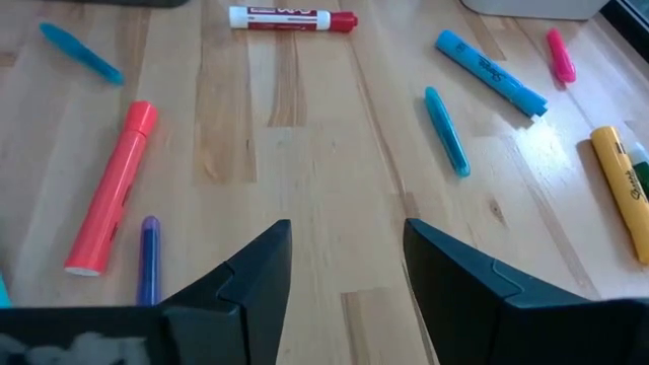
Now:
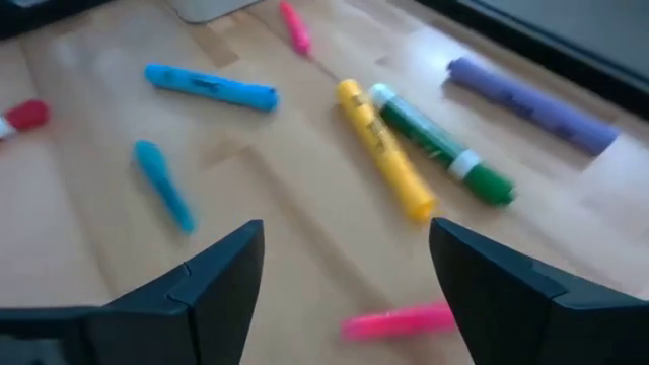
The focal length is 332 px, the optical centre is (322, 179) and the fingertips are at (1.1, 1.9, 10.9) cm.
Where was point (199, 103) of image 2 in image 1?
[471, 80]
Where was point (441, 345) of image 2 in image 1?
out of view
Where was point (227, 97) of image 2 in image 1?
[501, 88]
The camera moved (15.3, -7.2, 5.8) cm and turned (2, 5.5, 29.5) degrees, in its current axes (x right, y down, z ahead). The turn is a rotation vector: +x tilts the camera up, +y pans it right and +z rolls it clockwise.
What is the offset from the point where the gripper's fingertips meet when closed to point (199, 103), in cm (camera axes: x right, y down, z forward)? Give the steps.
In image 1: (471, 80)
Lens distortion: small
Without the rotation = (471, 80) rotated by (-2, -5.5, -29.5) degrees = (373, 45)
Parallax in x = 373 - 199 = 174 px
Pixels from centre = 373 - 322 = 51 px
Depth = (focal length × move right - pixels from centre × move ahead) / parallax = (332 × 15.3 - 51 × 5.8) / 174 = (5079.6 - 295.8) / 174 = 4783.8 / 174 = 27.5 cm
Right of the camera = (x - centre x) × depth / focal length = (199 - 322) × 27.5 / 332 = -10.2 cm
Down from the camera = (y - centre y) × depth / focal length = (103 - 179) × 27.5 / 332 = -6.3 cm
From the fingertips = (right, down, depth) - fingertips = (-10.2, -6.3, 27.5) - (1.1, 1.9, 10.9) = (-11.3, -8.2, 16.6) cm
If I closed now, would that point be between the fingertips? no
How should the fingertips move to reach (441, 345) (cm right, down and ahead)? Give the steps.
In image 1: out of view, so can't triangulate
Depth by eye ≈ 16.5 cm
Right of the camera = (x - centre x) × depth / focal length = (441 - 322) × 16.5 / 332 = 5.9 cm
Down from the camera = (y - centre y) × depth / focal length = (345 - 179) × 16.5 / 332 = 8.2 cm
From the fingertips = (right, down, depth) - fingertips = (5.9, 8.2, 16.5) - (1.1, 1.9, 10.9) = (4.8, 6.3, 5.6) cm
If I closed now, would that point be between the fingertips? no
